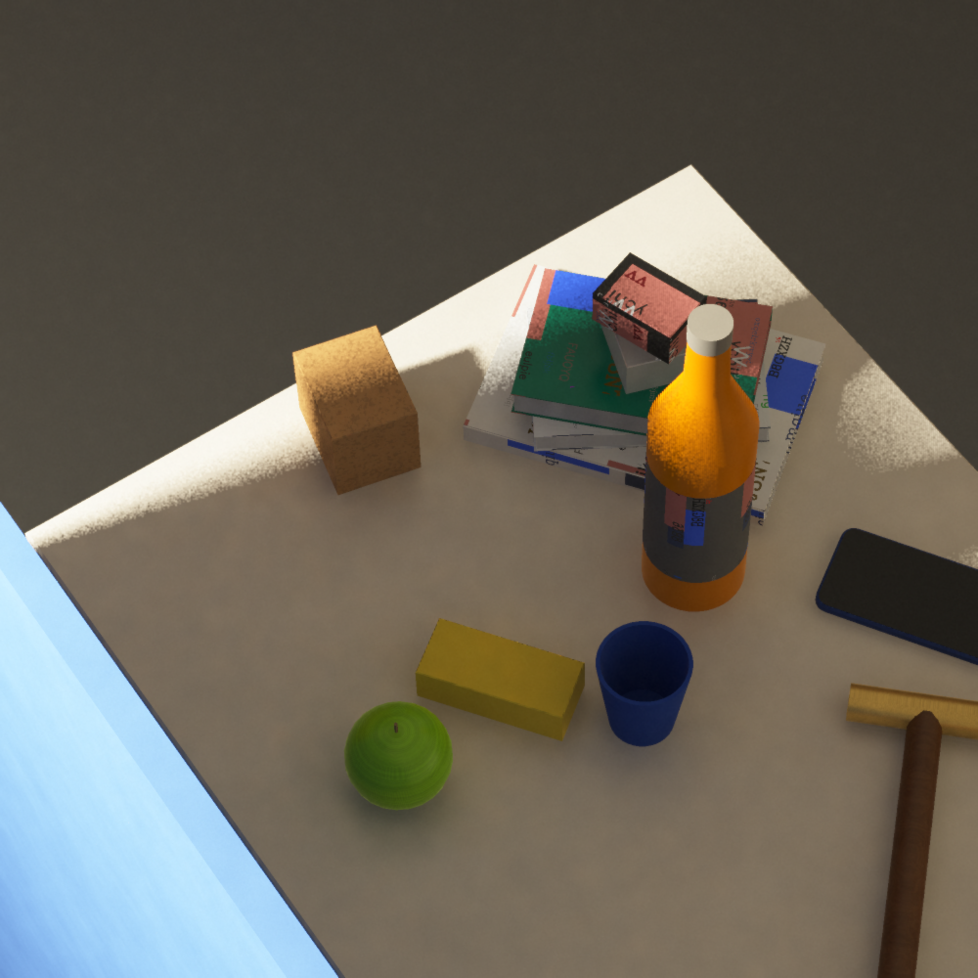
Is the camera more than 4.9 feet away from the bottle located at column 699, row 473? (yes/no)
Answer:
Yes.
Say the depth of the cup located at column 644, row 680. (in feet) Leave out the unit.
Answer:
7
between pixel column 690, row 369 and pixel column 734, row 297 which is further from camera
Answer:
pixel column 734, row 297
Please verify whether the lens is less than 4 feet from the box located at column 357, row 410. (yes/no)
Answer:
No.
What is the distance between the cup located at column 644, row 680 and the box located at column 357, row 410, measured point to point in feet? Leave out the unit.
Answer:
1
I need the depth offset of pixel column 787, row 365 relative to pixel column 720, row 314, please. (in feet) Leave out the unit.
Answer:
1
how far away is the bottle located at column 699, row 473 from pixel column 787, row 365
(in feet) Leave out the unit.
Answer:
1
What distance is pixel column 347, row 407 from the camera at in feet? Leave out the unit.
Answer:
7
